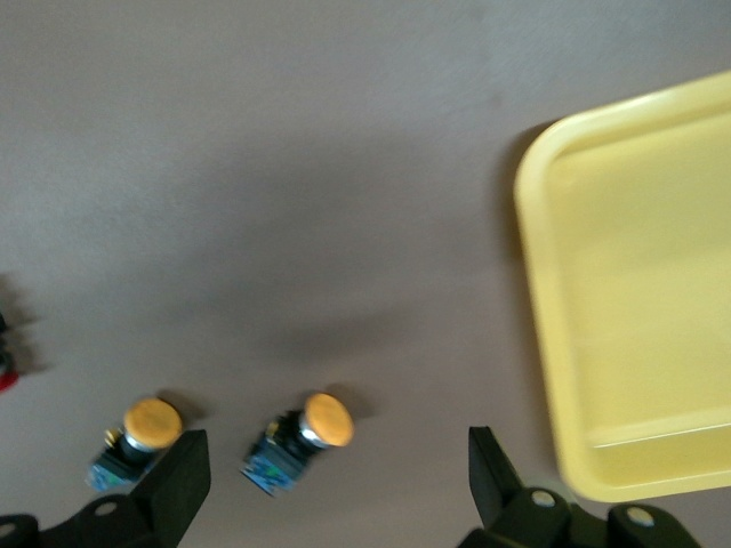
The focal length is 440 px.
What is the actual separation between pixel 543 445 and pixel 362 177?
234mm

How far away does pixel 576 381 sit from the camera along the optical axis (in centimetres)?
30.7

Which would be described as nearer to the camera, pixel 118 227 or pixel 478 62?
pixel 478 62

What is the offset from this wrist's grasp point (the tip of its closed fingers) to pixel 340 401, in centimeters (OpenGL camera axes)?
(-0.9, -3.2, -15.9)

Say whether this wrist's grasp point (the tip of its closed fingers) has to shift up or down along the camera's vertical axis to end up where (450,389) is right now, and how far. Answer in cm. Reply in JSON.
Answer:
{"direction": "down", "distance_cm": 2.1}

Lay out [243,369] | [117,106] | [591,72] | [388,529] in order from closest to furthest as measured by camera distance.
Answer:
[591,72], [117,106], [243,369], [388,529]

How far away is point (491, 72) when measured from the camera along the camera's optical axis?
24.7 centimetres

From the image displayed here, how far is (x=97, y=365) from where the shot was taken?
325 mm

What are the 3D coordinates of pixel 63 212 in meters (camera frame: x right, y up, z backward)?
(-0.201, 0.041, -0.288)

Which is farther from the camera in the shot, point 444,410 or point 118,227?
point 444,410

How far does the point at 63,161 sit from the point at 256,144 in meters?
0.126

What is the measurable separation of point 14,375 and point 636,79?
0.459m

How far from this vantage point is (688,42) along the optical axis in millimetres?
236

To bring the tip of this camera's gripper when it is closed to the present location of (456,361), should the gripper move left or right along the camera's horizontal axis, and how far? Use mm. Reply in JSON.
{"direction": "right", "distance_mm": 72}

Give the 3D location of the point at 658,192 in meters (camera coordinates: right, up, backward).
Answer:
(0.174, 0.050, -0.262)

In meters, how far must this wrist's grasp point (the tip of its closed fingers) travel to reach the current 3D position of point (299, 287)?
0.146

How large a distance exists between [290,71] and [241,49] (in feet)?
0.099

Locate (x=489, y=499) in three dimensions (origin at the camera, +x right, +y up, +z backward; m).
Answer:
(0.034, -0.062, -0.122)

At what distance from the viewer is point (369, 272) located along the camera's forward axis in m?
0.289

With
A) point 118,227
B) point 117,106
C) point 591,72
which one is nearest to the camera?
point 591,72

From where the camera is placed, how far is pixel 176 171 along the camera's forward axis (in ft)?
0.904

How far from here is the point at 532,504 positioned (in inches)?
4.03

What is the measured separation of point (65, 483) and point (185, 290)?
0.709 feet

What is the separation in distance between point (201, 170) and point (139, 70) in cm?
6.5

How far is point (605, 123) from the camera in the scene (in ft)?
0.750

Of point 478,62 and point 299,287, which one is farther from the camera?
point 299,287

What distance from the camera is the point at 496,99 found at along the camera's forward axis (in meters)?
0.251
